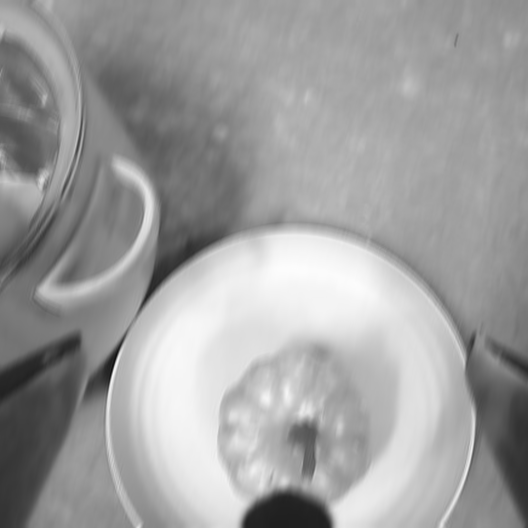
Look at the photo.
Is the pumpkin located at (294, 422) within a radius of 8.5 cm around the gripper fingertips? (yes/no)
no
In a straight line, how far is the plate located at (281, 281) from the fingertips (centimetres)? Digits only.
21.6
